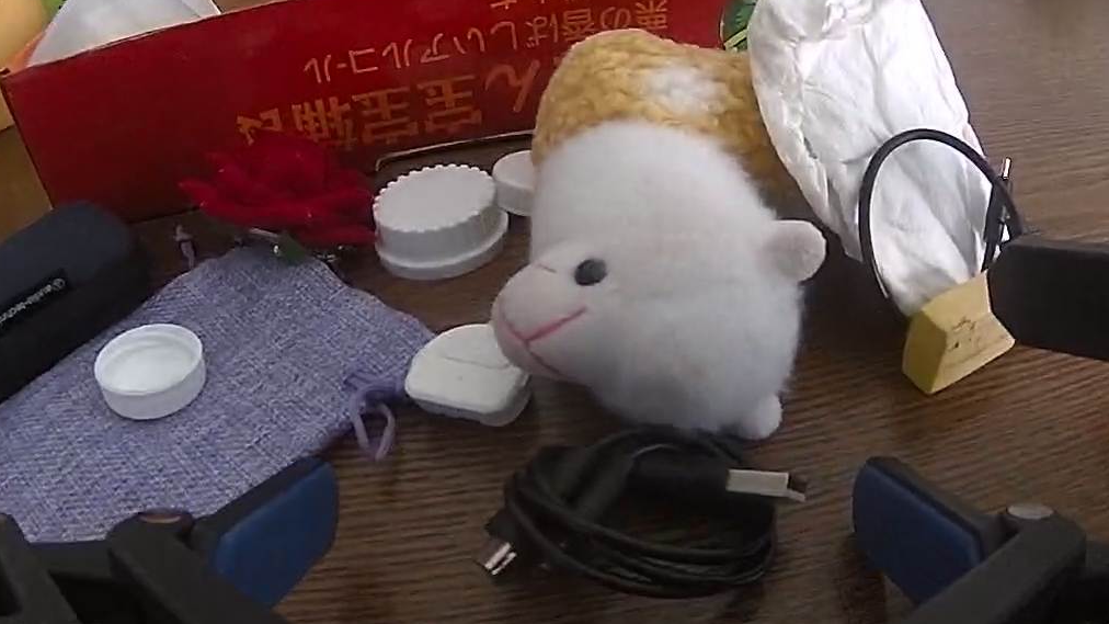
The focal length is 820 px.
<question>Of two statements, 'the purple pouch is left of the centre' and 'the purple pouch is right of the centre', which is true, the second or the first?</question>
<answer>the first</answer>
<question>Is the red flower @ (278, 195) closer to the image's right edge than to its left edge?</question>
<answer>no</answer>
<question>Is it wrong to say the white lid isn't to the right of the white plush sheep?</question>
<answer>no</answer>
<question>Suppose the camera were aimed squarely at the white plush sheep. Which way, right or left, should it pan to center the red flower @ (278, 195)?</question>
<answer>left</answer>
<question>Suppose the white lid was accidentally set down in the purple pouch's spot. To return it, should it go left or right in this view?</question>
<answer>right</answer>
